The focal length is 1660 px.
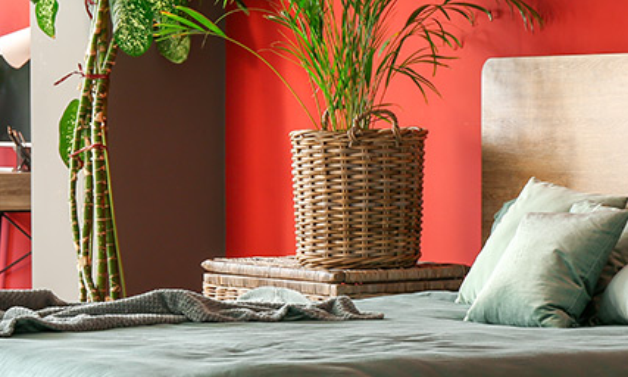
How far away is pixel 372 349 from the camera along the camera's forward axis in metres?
3.18

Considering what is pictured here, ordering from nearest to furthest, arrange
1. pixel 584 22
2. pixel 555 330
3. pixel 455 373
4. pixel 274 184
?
pixel 455 373 → pixel 555 330 → pixel 584 22 → pixel 274 184

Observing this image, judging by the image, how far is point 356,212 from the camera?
4.70 meters

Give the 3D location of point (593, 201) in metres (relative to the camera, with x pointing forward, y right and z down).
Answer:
(4.09, 0.69, 0.03)

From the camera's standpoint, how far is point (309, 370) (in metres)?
2.91

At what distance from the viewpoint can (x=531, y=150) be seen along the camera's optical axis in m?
4.73

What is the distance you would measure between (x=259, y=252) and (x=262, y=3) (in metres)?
0.87

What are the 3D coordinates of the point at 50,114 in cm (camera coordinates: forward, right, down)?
(597, -95, -27)

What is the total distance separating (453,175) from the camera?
5133 mm

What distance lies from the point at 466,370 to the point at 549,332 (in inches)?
22.1

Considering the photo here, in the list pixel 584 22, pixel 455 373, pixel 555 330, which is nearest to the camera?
pixel 455 373

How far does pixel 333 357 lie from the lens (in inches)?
120

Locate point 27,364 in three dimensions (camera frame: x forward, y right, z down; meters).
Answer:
(3.09, -0.53, 0.33)

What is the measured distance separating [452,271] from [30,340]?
5.70 feet

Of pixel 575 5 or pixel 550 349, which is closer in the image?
pixel 550 349

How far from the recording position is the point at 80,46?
5849 millimetres

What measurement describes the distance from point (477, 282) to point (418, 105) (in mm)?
1289

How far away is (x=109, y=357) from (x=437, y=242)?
229 cm

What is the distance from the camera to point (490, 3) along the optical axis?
497cm

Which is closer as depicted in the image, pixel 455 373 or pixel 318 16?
pixel 455 373

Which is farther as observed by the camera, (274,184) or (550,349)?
(274,184)

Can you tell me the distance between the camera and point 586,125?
14.9 feet

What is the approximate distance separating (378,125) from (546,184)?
1.25m
